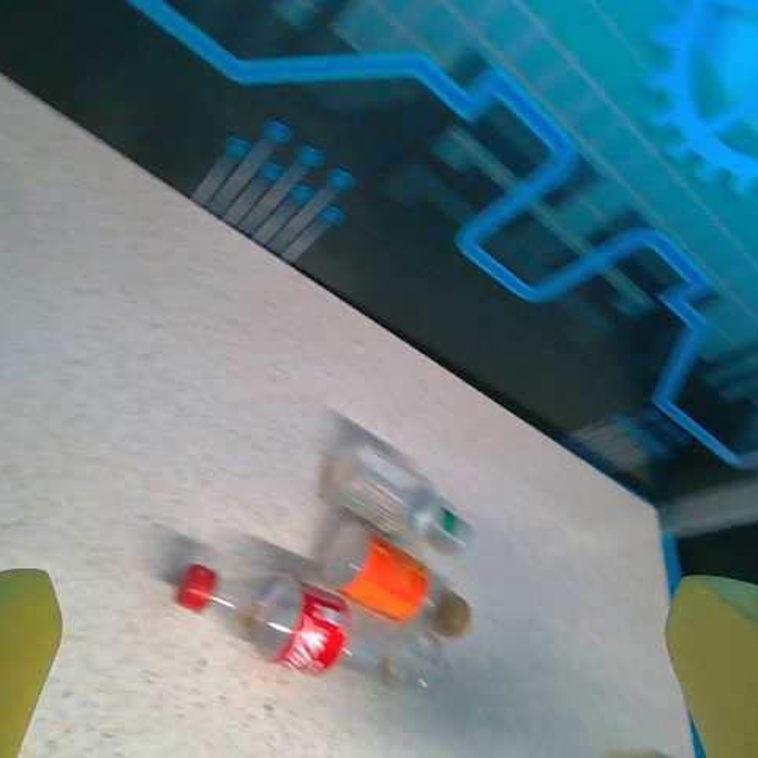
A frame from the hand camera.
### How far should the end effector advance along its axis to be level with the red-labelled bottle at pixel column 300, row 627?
24.4 cm

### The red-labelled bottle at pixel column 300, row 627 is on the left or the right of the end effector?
Left

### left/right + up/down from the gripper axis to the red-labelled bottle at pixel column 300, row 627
Left 4.3 cm and down 28.8 cm

